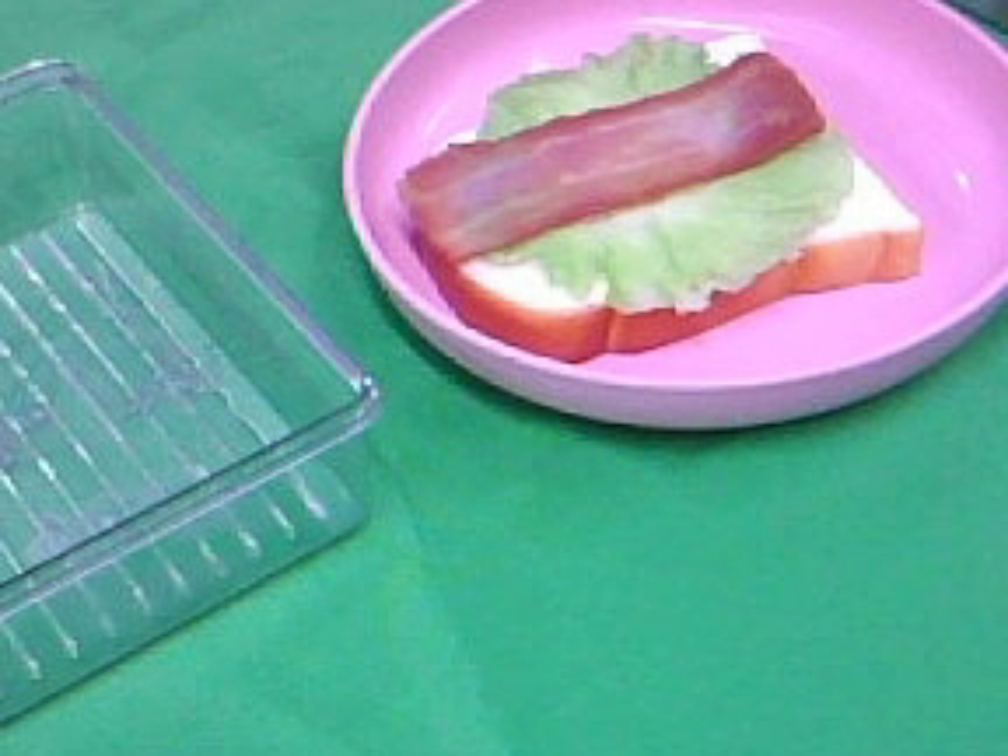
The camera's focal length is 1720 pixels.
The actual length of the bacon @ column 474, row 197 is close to 125 millimeters.
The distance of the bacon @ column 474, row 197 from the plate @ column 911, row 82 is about 154 millimeters.
